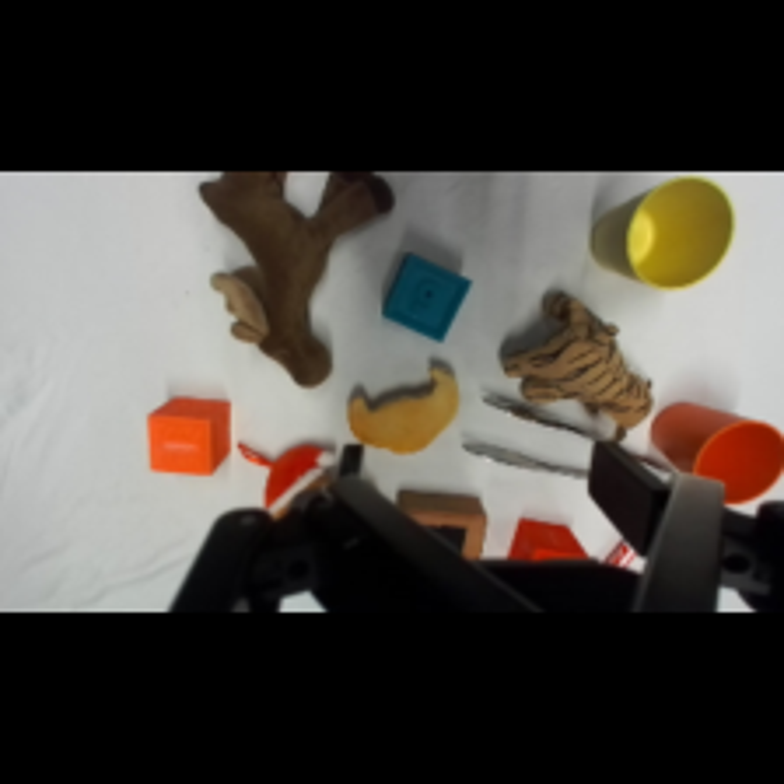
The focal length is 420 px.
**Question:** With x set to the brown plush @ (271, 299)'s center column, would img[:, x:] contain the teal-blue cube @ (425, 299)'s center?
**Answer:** yes

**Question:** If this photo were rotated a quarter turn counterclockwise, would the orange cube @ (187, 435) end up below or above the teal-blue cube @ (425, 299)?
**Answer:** below

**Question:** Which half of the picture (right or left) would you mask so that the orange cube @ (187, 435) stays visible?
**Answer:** right

